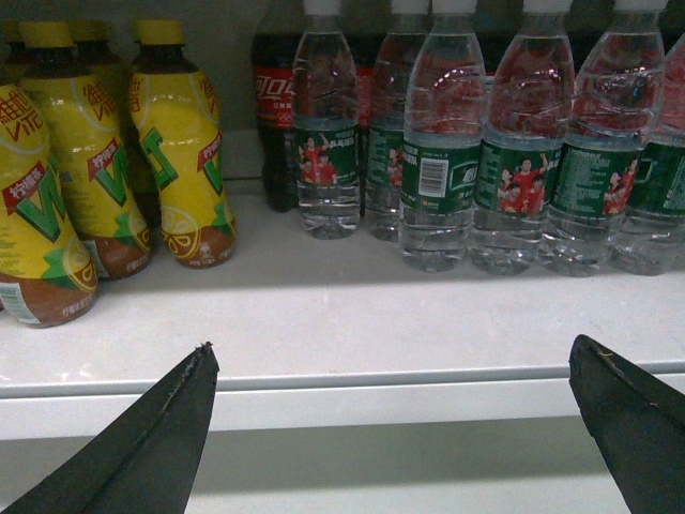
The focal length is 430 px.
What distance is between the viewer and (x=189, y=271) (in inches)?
15.77

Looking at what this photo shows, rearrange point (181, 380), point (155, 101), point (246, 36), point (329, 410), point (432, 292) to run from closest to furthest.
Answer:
point (181, 380)
point (329, 410)
point (155, 101)
point (432, 292)
point (246, 36)

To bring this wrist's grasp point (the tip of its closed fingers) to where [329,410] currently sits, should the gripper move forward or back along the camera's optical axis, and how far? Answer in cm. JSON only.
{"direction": "forward", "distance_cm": 18.6}

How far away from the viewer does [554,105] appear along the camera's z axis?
315 mm

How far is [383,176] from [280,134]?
124 mm

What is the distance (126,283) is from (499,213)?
32.8 centimetres

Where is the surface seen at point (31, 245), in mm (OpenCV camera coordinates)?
(-220, -15, 296)

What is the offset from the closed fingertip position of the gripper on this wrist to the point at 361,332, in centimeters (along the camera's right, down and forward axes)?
(-0.1, 2.7, 22.7)

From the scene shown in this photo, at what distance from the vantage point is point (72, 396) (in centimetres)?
27.9

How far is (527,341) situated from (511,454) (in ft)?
0.859

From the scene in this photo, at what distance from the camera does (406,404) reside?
0.289 meters

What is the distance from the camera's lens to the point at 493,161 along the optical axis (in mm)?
346

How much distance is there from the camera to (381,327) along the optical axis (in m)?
0.332

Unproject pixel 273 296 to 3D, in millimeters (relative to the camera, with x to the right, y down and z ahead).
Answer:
(-67, 25, 370)

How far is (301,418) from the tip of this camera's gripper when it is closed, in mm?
207

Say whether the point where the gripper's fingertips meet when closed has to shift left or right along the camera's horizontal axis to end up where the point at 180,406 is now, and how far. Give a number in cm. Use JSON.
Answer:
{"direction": "left", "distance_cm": 4.1}

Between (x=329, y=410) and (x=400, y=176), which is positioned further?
(x=400, y=176)

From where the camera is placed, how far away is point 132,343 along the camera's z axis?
316mm

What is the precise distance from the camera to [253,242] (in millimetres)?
450

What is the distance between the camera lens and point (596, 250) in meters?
0.371

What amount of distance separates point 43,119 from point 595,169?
0.400 metres

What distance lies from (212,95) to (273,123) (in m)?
0.113

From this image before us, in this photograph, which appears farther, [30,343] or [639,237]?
[639,237]

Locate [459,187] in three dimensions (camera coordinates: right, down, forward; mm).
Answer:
(88, -65, 354)

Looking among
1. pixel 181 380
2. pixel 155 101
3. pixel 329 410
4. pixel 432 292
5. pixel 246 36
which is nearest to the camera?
pixel 181 380

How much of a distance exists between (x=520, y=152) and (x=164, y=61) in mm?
278

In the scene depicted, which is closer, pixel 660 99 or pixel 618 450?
pixel 618 450
